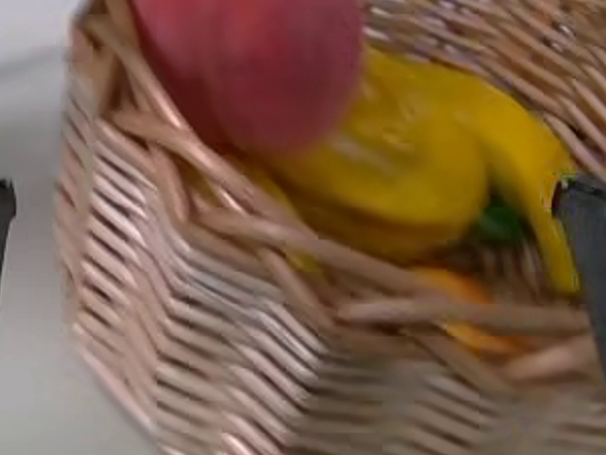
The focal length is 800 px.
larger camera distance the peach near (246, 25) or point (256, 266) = The peach near (246, 25).
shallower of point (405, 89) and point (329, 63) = Point (329, 63).
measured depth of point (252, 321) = 6 inches.
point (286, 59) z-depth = 8 inches.
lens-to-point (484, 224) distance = 11 inches.
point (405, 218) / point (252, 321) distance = 4 inches.
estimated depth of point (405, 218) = 10 inches.
